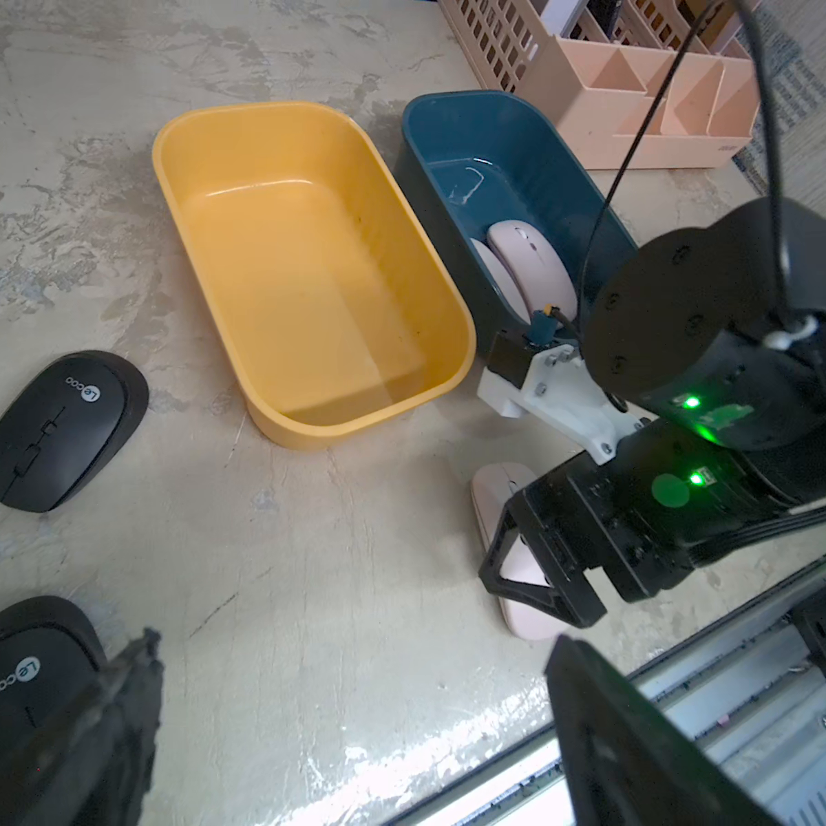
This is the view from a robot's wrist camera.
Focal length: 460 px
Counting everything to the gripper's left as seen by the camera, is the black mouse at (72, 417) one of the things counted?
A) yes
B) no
A) yes
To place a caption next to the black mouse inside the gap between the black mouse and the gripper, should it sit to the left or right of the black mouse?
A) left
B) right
B) right
